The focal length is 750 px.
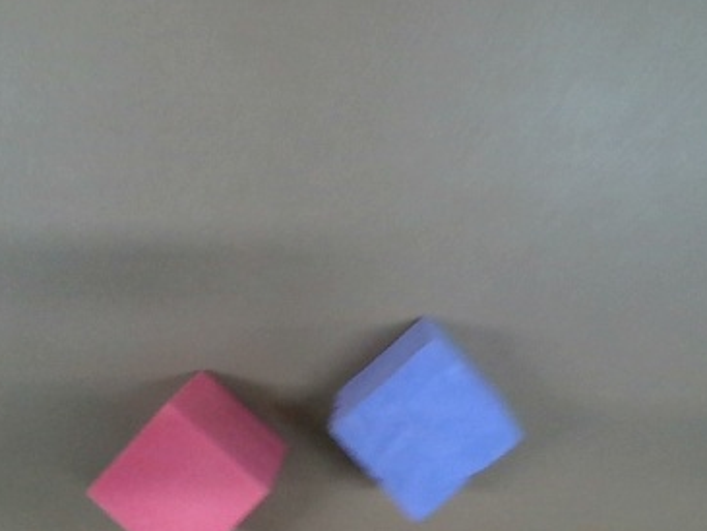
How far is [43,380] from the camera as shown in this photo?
379mm

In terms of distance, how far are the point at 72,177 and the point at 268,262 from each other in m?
0.106

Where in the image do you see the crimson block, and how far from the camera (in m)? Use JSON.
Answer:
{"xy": [188, 469], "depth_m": 0.317}

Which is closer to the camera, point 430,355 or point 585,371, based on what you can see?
point 430,355

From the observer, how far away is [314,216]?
0.367 meters

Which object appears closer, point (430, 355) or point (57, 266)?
point (430, 355)

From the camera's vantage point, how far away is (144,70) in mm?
362

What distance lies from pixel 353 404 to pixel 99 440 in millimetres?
145

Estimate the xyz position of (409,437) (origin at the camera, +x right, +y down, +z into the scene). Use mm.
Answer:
(24, 73, 318)

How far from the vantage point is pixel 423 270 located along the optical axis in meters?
0.368

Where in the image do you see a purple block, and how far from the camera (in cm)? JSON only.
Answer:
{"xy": [425, 417], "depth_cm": 31.7}

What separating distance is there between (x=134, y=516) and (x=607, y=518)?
0.761 ft

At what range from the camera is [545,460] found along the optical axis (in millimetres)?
375

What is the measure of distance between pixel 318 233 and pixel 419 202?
51 millimetres

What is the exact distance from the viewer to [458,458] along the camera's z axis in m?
0.318

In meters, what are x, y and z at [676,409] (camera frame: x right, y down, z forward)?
(0.160, 0.071, 0.370)

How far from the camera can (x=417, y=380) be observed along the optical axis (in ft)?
1.033

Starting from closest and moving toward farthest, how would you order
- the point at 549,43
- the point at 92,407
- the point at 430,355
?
the point at 430,355, the point at 549,43, the point at 92,407

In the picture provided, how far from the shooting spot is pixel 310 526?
38.3 centimetres
